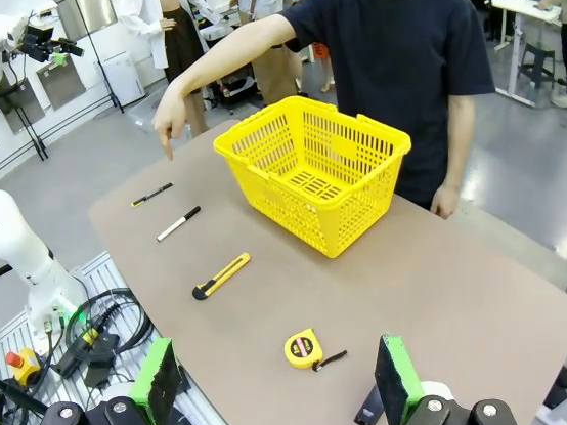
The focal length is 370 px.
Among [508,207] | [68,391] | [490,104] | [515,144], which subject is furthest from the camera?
[490,104]

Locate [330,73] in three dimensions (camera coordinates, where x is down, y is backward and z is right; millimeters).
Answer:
(-1309, -3318, 440)

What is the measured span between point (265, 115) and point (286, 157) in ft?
0.428

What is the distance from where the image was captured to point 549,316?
54.9 cm

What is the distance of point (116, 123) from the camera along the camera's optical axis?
3.681 m

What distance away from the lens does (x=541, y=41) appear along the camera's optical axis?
112.90 inches

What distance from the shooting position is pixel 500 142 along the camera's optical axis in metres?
2.428

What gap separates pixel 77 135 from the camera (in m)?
3.714

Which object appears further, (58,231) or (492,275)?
(58,231)

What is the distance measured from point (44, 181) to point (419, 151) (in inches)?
137.51

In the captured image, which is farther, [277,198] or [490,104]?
[490,104]

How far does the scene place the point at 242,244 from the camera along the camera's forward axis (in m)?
0.817

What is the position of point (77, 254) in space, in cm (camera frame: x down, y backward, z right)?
(27.1, -225.0, -140.0)

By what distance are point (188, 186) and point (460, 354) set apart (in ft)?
2.604

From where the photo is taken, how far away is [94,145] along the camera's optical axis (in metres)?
3.406

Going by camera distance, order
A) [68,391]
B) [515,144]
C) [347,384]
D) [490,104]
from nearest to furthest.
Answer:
[347,384]
[68,391]
[515,144]
[490,104]

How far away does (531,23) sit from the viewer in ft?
9.015

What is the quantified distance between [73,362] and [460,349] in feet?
2.850

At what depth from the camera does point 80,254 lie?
7.367 ft

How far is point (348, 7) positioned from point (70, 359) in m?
1.071

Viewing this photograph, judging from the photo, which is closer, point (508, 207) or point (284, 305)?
point (284, 305)

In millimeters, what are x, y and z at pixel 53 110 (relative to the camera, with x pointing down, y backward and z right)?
(-1238, -3668, -2671)

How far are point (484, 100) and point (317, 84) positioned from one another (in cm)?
156.9
